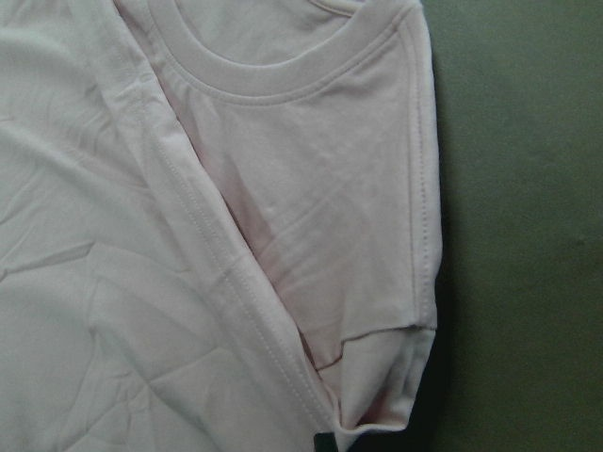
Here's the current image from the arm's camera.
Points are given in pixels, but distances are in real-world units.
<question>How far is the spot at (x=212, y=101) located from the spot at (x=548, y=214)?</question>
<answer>Estimated: 162 mm.</answer>
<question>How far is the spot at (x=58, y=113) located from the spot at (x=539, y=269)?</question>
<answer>Estimated: 276 mm.</answer>
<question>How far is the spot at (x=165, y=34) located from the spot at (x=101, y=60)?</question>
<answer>Estimated: 46 mm.</answer>
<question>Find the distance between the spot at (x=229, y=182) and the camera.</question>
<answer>About 215 mm.</answer>
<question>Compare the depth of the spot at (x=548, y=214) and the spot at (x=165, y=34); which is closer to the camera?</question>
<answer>The spot at (x=548, y=214) is nearer.</answer>
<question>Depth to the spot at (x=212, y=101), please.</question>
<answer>Maybe 224 mm.</answer>
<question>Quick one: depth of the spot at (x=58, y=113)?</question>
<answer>The depth is 269 mm.</answer>
